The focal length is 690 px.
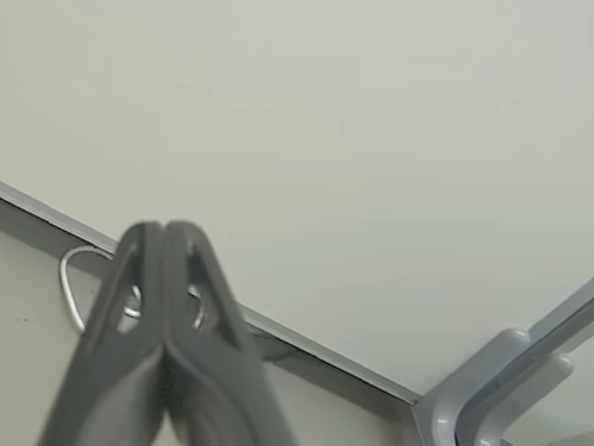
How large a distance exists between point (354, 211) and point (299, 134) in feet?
0.400

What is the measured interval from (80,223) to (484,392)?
593 millimetres

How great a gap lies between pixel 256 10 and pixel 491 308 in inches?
19.24

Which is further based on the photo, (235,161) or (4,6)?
(235,161)

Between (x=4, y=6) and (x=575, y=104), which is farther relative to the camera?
(x=575, y=104)

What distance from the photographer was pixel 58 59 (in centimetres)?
68.3

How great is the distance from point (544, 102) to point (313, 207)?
26.5cm

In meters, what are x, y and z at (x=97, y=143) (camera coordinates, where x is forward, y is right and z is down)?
(0.742, -0.222, -0.090)

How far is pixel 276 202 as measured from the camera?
803mm

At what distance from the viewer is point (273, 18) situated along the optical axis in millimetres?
680

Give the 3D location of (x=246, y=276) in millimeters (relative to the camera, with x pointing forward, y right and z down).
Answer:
(859, -62, 66)

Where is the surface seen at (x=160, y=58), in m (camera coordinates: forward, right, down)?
(0.693, -0.140, -0.172)

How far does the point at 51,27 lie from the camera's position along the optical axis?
663mm

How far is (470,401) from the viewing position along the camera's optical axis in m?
1.018

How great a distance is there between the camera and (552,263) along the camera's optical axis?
0.881m

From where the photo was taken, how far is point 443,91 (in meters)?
0.741

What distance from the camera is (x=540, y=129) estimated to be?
2.544 feet

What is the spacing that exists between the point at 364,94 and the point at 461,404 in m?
0.493

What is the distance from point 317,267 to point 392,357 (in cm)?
18.6

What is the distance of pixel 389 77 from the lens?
2.383 feet
